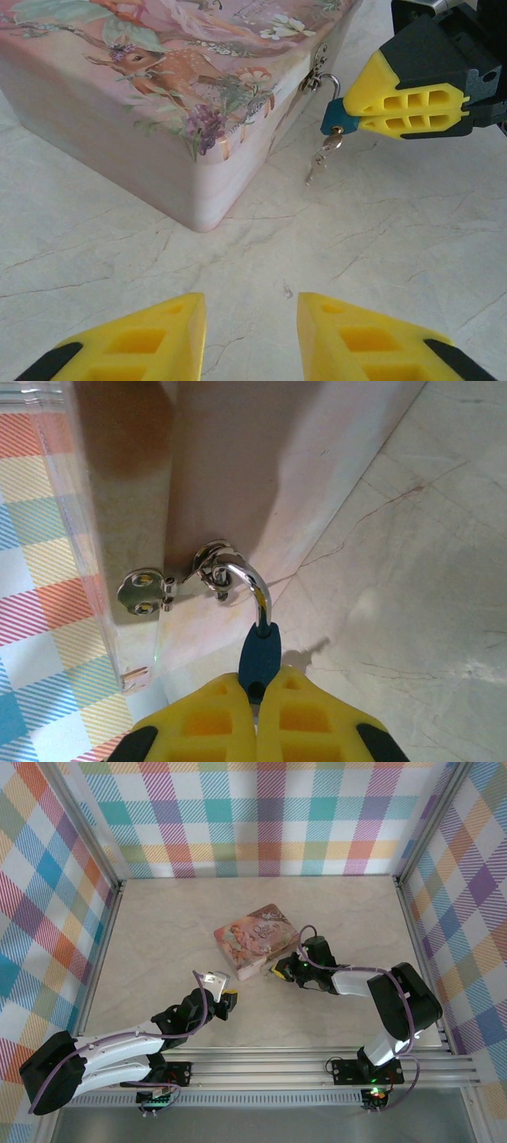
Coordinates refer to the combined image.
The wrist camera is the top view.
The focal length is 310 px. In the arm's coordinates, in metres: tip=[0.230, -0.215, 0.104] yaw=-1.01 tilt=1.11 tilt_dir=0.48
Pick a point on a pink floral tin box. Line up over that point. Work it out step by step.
Pink floral tin box: at (158, 119)
Where the gripper would land: (223, 360)
Error right in the picture ≈ -0.041 m
Error up in the picture ≈ 0.082 m
Picture right, in the arm's axes = (cos(yaw), sin(yaw)) = (cos(-1.01), sin(-1.01)) = (0.532, -0.847)
Picture up, in the arm's axes = (-sin(yaw), cos(yaw)) = (0.847, 0.532)
Move = error right * picture right + error up * picture up = -0.041 * (0.532, -0.847) + 0.082 * (0.847, 0.532) = (0.048, 0.078) m
Goal = tip + move = (0.230, -0.215) + (0.048, 0.078) = (0.278, -0.137) m
Length of the move = sqrt(0.048^2 + 0.078^2) = 0.092 m
Lined up to begin with (within 0.02 m)? 0.092 >= 0.02, so no
